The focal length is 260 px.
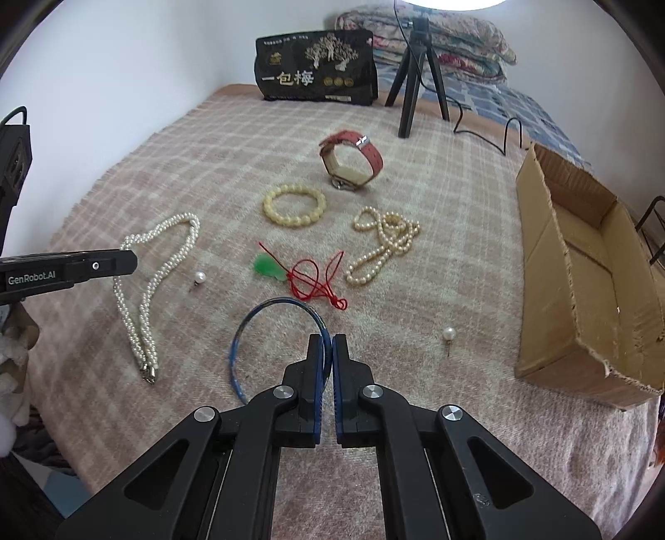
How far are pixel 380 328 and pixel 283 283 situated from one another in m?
0.072

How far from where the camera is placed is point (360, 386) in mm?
83

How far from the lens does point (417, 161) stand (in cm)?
25.7

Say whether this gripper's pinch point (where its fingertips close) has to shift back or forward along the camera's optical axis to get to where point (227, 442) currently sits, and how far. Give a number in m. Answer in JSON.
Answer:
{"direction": "back", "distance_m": 0.068}

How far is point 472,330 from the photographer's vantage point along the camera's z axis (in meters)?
0.147

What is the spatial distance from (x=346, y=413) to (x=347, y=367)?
2.3cm

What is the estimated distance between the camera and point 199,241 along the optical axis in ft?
0.665

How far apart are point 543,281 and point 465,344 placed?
71 mm

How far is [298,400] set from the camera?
0.076 meters

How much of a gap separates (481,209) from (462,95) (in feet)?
1.991

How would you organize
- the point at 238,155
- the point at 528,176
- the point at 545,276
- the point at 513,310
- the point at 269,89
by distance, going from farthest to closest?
1. the point at 269,89
2. the point at 238,155
3. the point at 528,176
4. the point at 513,310
5. the point at 545,276

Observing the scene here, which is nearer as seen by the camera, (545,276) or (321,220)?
(545,276)

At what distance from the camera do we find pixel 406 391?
13.0 centimetres

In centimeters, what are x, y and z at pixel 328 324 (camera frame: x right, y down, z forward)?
(0.1, 3.0, 15.7)

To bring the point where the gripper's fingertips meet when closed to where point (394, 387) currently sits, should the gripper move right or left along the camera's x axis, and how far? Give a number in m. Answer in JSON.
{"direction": "right", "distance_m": 0.037}

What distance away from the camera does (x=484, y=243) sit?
18.7cm

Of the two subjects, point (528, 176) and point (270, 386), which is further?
point (528, 176)

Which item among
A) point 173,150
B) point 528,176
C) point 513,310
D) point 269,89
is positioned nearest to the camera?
point 513,310

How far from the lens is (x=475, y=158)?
270mm

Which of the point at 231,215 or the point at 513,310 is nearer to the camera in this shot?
the point at 513,310

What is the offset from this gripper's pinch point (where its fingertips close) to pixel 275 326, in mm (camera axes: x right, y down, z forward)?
(-34, -5, 28)

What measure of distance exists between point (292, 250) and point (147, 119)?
1.599 feet

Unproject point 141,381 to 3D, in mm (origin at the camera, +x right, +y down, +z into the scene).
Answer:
(-133, 76, 136)

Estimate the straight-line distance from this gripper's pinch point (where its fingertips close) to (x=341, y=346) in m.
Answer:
0.022

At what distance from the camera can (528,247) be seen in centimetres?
16.6

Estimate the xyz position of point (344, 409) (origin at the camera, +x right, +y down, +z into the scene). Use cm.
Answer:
(0.5, 4.2, 7.3)

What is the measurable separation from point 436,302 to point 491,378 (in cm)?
6.5
